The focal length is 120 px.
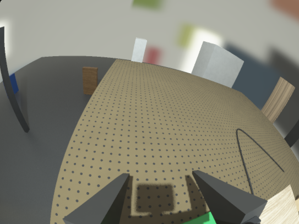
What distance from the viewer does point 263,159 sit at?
19.5 cm

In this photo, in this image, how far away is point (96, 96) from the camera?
252 millimetres

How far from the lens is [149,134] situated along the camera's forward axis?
0.200 meters

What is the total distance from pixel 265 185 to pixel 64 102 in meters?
2.128

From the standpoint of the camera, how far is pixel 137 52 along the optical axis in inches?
63.20

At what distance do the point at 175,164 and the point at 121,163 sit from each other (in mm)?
79

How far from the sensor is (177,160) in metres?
0.168

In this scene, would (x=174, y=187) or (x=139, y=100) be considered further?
(x=139, y=100)

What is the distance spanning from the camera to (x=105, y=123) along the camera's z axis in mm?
196

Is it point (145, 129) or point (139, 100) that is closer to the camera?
point (145, 129)

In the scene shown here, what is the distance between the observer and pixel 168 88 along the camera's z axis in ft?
1.220

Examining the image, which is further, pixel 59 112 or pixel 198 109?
pixel 59 112

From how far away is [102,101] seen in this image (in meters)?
0.242

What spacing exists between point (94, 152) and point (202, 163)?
17.0cm

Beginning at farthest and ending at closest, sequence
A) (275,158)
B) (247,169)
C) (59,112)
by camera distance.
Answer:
1. (59,112)
2. (275,158)
3. (247,169)

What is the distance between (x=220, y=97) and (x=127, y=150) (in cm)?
45.0

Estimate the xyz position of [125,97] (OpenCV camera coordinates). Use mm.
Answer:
(-56, -34, 274)

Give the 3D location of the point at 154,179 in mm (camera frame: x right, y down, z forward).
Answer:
(6, 88, 137)

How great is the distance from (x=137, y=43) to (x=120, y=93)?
156.1 cm

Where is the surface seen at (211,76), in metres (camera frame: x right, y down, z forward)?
(0.910, -0.529, 1.541)

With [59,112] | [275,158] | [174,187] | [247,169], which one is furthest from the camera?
[59,112]

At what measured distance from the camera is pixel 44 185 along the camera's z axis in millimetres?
612

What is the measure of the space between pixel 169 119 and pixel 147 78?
205mm
